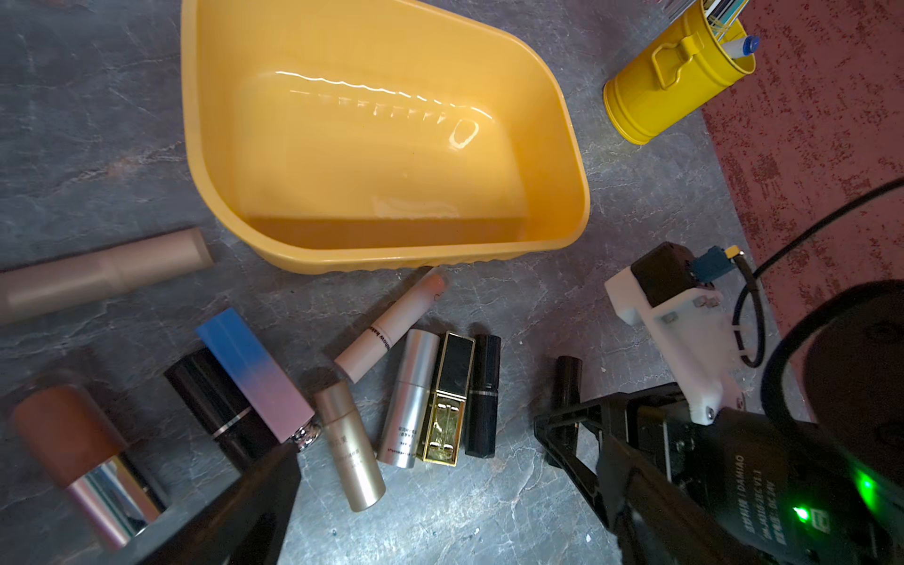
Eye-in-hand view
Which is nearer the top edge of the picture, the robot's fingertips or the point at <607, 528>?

The robot's fingertips

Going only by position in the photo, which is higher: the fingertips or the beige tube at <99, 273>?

The beige tube at <99, 273>

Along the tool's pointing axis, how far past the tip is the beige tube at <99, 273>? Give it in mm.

Approx. 71 mm

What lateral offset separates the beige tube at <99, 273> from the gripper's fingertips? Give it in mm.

Left 163 mm

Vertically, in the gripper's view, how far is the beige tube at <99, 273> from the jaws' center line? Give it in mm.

Up 24 mm

